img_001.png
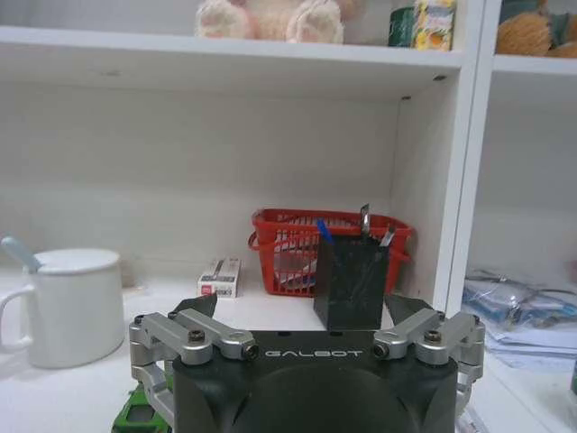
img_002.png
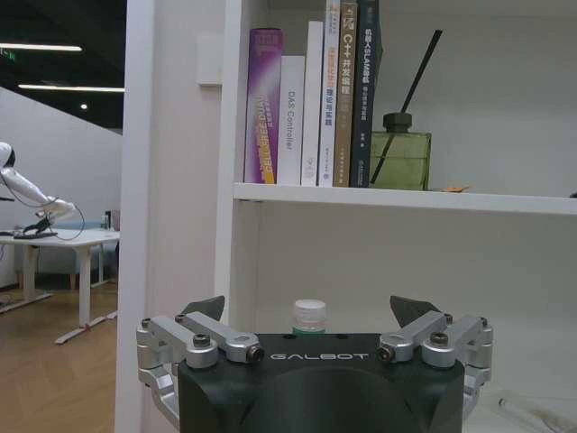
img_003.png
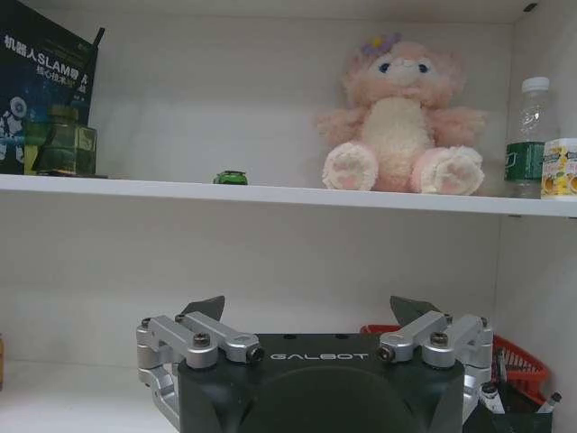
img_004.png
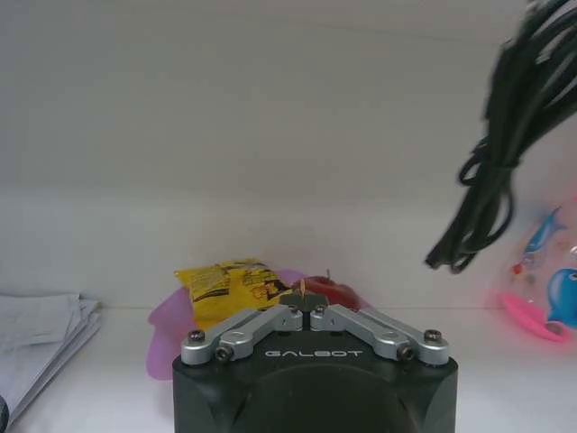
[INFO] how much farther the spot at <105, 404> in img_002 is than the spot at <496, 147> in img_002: 1189 mm
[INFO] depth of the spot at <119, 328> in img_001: 361 mm
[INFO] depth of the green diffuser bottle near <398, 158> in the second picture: 501 mm
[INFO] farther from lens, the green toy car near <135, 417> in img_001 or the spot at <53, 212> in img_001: the spot at <53, 212> in img_001
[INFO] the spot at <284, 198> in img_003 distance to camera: 413 mm
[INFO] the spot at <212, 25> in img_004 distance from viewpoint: 373 mm
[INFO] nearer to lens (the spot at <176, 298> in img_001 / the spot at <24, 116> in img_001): the spot at <176, 298> in img_001
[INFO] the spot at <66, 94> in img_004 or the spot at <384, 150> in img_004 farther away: the spot at <384, 150> in img_004
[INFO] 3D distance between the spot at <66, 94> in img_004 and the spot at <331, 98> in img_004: 292 mm
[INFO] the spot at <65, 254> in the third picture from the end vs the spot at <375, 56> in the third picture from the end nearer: the spot at <375, 56> in the third picture from the end
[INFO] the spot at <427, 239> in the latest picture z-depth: 488 mm
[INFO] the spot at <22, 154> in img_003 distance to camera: 537 mm
